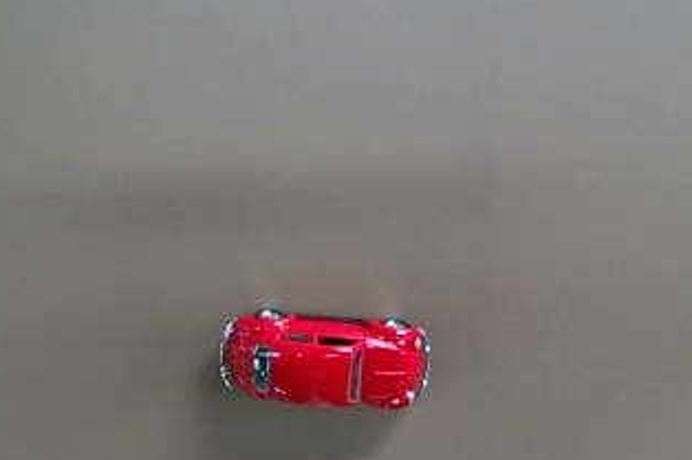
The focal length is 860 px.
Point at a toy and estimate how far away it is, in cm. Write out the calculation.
Pixel: (303, 359)
Endpoints: (221, 351), (428, 367)
Apparent span = sqrt((428 - 221)^2 + (367 - 351)^2) = 208 px
Physical span: about 11.1 cm
Distance = focal length * physical span / apparent span = 860 * 11.1 / 208 = 45.9 cm
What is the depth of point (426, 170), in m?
0.46
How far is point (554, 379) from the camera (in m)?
0.47
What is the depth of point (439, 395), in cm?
47.8
